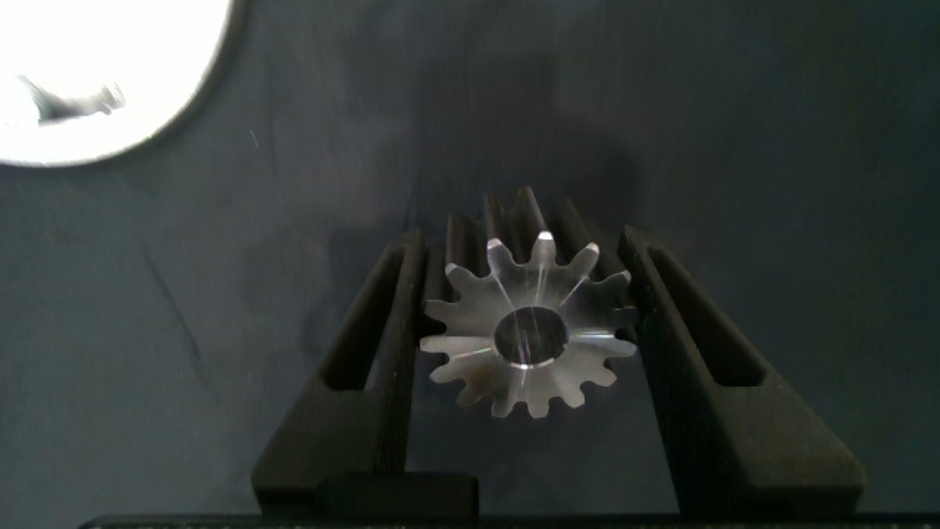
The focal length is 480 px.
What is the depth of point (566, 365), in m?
0.104
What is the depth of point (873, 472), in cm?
20.8
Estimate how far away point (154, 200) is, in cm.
15.3
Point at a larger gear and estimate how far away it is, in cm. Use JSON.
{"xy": [533, 321], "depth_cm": 10.3}
